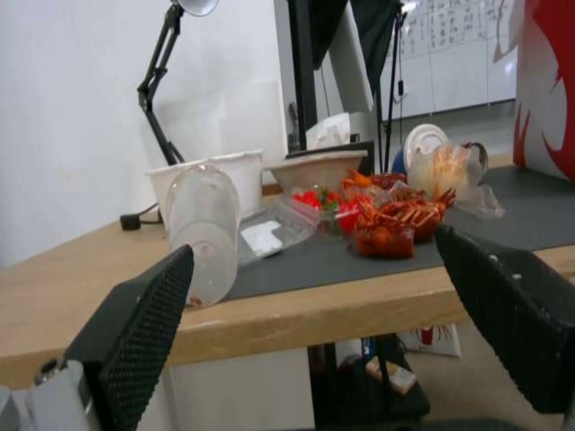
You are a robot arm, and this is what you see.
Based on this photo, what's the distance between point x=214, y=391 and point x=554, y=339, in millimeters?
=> 1028 mm.
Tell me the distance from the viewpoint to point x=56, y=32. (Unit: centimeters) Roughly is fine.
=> 79 cm.
